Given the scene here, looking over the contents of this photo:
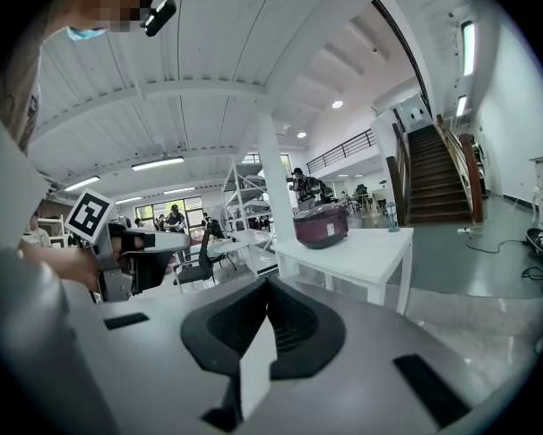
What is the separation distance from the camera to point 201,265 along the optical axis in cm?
153.6

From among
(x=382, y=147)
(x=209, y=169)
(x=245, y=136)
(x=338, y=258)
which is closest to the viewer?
(x=338, y=258)

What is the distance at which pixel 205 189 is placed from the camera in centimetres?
536.0

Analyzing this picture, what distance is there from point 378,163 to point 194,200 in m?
9.126

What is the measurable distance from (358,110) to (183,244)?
27.803ft

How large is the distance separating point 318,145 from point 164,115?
8.402m

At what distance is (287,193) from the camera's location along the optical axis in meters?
2.057

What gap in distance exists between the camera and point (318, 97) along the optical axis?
209.66 inches

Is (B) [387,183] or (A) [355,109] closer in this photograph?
(B) [387,183]

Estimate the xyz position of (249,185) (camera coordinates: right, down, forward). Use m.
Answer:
(-0.365, -0.535, 2.197)

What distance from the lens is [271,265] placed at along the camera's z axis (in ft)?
7.292

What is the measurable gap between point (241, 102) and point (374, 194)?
3023 mm

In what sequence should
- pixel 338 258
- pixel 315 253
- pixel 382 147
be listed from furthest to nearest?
pixel 382 147 → pixel 315 253 → pixel 338 258

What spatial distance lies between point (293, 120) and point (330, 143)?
2526 mm

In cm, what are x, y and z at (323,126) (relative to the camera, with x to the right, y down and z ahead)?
(319.1, -544.2, 694.4)

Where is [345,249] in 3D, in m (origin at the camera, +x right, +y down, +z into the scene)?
(0.395, 0.176, 0.671)

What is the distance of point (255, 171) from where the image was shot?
8.288 ft

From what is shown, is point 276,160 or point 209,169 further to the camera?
point 209,169

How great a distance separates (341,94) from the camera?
5174 millimetres

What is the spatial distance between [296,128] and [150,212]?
8918mm

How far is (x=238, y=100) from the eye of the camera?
178.1 cm

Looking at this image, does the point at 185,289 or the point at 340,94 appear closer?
the point at 185,289

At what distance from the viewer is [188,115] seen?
1.758 metres
